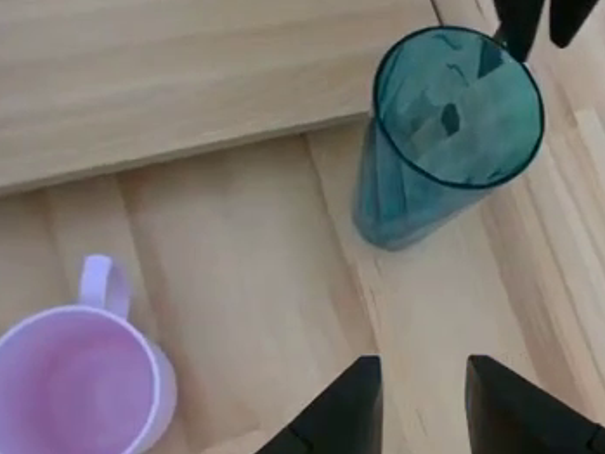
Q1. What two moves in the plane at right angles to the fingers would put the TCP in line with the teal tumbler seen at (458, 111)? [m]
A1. 0.036 metres right; 0.033 metres up

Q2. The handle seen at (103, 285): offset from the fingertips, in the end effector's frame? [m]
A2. 0.159 metres left; 0.052 metres down; 0.187 metres forward

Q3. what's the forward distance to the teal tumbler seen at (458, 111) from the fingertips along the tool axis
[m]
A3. around 0.251 metres

